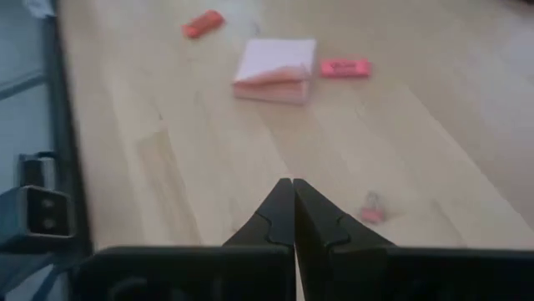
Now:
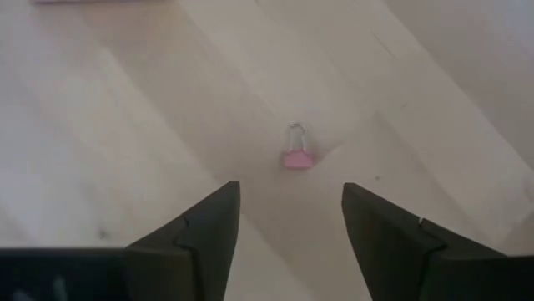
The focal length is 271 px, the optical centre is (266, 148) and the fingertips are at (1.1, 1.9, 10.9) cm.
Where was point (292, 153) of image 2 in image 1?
[367, 210]
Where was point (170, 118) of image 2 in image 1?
[293, 171]
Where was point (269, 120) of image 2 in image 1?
[355, 186]
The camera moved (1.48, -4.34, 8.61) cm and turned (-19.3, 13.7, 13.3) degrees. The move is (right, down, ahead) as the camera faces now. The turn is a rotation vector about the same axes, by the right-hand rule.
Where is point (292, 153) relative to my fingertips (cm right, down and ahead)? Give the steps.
In image 1: (367, 210)
Lens distortion: small
With the camera's turn undone = (367, 210) rotated by (19.3, -13.7, -13.3) degrees = (298, 101)
Shift in y = 101 - 153 = -52 px
Pixels from centre = 101 - 148 = -47 px
Depth = (focal length × move down - pixels from centre × move ahead) / shift = (271 × (-4.34) - (-47) × 8.61) / (-52) = (-1176.14 - (-404.67)) / (-52) = -771.47 / (-52) = 14.8 cm
Right of the camera = (x - centre x) × depth / focal length = (292 - 266) × 14.8 / 271 = 1.4 cm
Down from the camera = (y - centre y) × depth / focal length = (153 - 148) × 14.8 / 271 = 0.3 cm
From the fingertips = (right, down, depth) - fingertips = (1.4, 0.3, 14.8) - (1.1, 1.9, 10.9) = (0.3, -1.6, 3.9) cm
Would the fingertips close on that exact spot? no
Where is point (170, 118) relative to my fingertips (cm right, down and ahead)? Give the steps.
In image 1: (293, 171)
Lens distortion: small
With the camera's turn undone = (293, 171) rotated by (19.3, -13.7, -13.3) degrees = (221, 79)
Shift in x = 221 - 170 = 51 px
Pixels from centre = 221 - 266 = -45 px
Depth = (focal length × move right - pixels from centre × move ahead) / shift = (271 × 1.48 - (-45) × 8.61) / 51 = (401.08 - (-387.45)) / 51 = 788.53 / 51 = 15.5 cm
Right of the camera = (x - centre x) × depth / focal length = (170 - 266) × 15.5 / 271 = -5.5 cm
Down from the camera = (y - centre y) × depth / focal length = (118 - 148) × 15.5 / 271 = -1.7 cm
From the fingertips = (right, down, depth) - fingertips = (-5.5, -1.7, 15.5) - (1.1, 1.9, 10.9) = (-6.6, -3.6, 4.6) cm
Would the fingertips close on that exact spot? no
